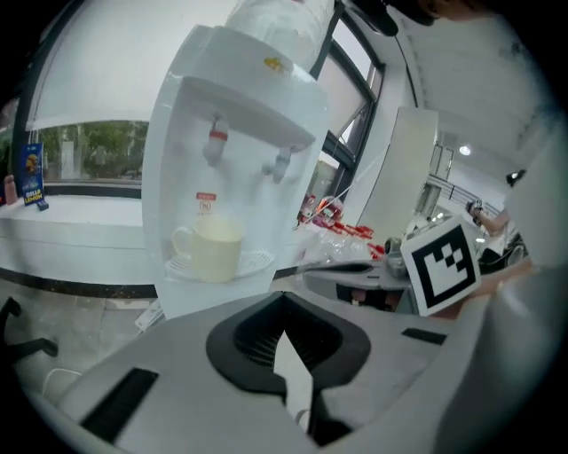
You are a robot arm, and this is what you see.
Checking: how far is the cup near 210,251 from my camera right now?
About 0.172 metres
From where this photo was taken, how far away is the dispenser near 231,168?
About 0.216 metres
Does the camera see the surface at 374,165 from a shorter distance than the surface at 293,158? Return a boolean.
False
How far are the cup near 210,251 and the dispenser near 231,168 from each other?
About 0.145 metres
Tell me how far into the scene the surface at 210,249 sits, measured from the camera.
About 0.170 metres
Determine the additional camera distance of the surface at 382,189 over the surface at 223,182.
About 0.840 metres
